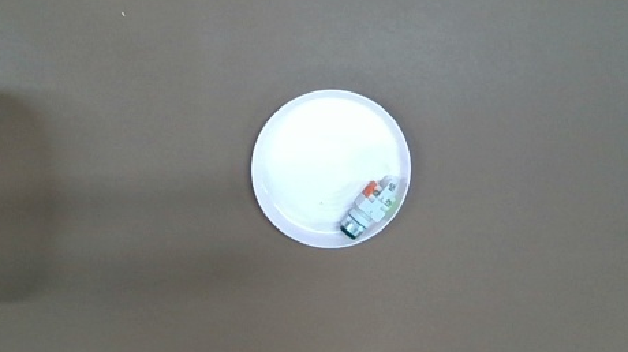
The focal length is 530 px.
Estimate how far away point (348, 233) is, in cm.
61.3
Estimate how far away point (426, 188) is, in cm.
63.3
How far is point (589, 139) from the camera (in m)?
0.626
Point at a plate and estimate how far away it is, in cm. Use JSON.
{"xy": [331, 141], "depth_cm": 62.0}
